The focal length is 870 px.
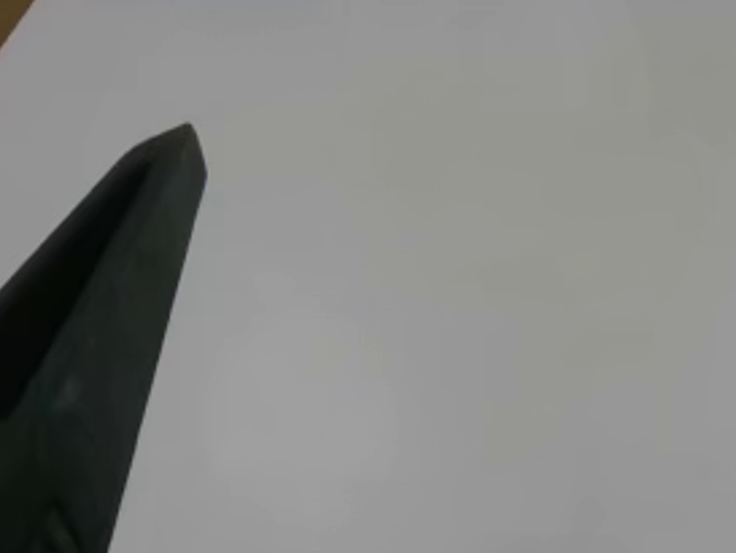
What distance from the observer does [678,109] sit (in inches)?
13.15

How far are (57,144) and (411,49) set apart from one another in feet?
0.522

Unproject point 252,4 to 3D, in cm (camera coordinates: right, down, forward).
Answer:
(-5.8, -13.9, 44.1)

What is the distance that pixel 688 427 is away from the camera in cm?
24.4

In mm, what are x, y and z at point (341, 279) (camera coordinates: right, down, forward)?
(-8, 0, 306)

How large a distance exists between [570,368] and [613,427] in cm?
2.4

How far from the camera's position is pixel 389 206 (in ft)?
1.068

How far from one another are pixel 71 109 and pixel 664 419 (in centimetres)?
29.2

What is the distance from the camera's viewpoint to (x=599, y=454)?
245 mm

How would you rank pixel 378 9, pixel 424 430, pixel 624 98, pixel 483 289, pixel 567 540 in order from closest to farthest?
pixel 567 540, pixel 424 430, pixel 483 289, pixel 624 98, pixel 378 9

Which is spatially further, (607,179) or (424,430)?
(607,179)

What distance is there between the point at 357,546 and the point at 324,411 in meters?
0.045

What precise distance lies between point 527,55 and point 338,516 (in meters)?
0.221

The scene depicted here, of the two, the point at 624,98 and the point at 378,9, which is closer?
the point at 624,98

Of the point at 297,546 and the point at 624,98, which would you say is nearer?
the point at 297,546

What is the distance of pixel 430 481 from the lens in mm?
249

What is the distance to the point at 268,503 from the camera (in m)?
0.255

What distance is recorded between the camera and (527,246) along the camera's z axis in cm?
30.1

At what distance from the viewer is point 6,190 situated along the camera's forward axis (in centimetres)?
37.2

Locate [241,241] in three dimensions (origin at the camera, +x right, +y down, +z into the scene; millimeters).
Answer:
(-45, -14, 327)

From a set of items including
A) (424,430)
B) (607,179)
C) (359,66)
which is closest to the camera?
(424,430)

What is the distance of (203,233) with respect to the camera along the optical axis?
0.334 metres

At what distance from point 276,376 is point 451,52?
0.179 metres
